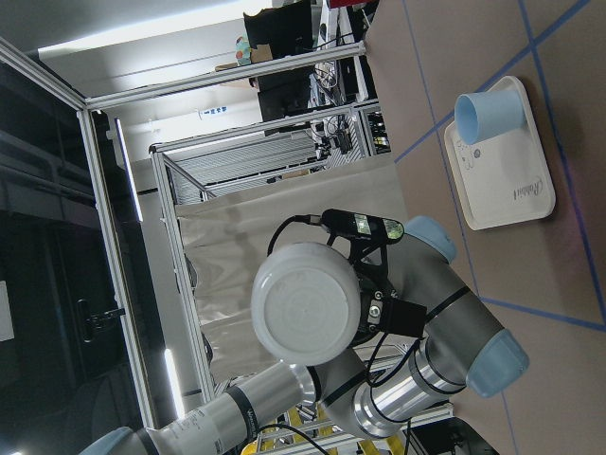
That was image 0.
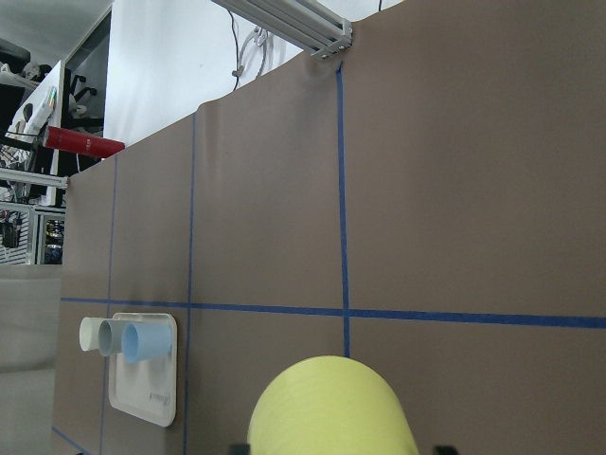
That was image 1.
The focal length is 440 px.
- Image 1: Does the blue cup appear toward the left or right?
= left
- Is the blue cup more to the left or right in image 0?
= right
